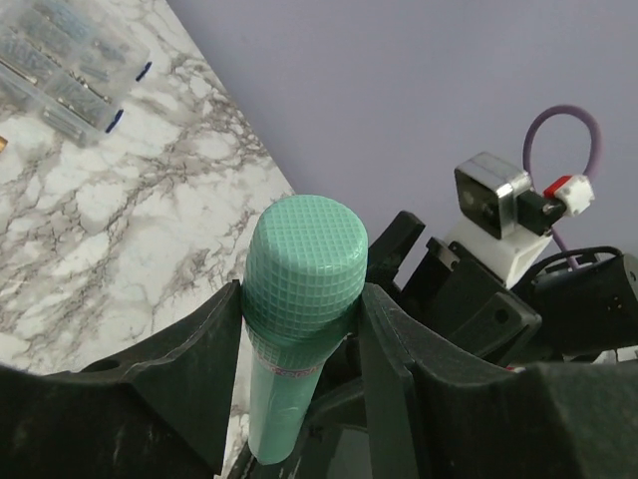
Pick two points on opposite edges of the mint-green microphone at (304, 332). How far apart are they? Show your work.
True size ≈ 3.5 cm
Opposite edges: (246, 321), (341, 340)
Apparent size = sqrt((341 - 246)^2 + (340 - 321)^2) = 97 px
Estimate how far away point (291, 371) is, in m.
0.155
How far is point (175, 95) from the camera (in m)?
0.627
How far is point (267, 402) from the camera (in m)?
0.182
